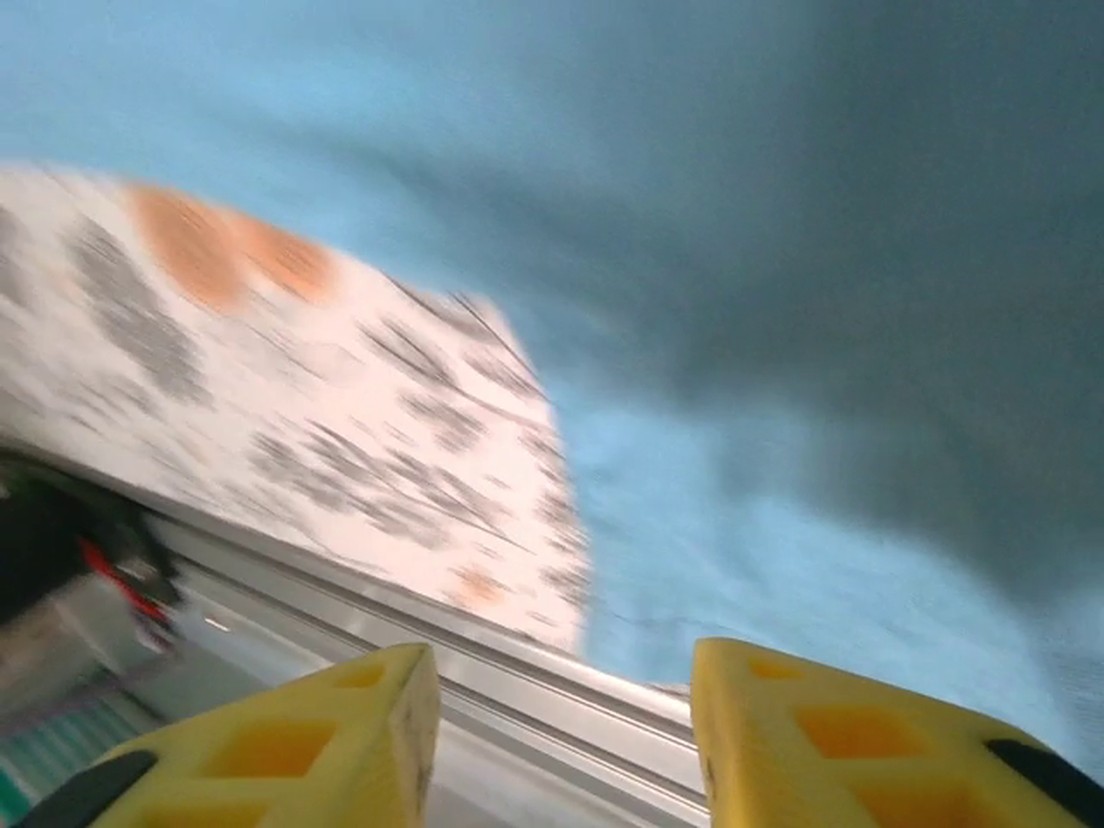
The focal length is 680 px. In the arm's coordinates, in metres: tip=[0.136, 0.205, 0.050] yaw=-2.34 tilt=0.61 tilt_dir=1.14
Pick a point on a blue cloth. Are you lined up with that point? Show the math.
Blue cloth: at (828, 345)
Where the gripper would land if lowered straight down: (693, 489)
Gap right in the picture ≈ 0.017 m
Gap up in the picture ≈ 0.034 m
Picture right, in the arm's axes = (cos(yaw), sin(yaw)) = (cos(-2.34), sin(-2.34)) = (-0.696, -0.718)
Picture up, in the arm's axes = (-sin(yaw), cos(yaw)) = (0.718, -0.696)
Move = gap right × picture right + gap up × picture up = 0.017 × (-0.696, -0.718) + 0.034 × (0.718, -0.696) = (0.013, -0.036) m
Target = tip + move = (0.136, 0.205) + (0.013, -0.036) = (0.149, 0.169) m
Length of the move = √(0.013² + (-0.036)²) = 0.038 m
Lined up (within 0.02 m)? 0.038 ≥ 0.02, so no
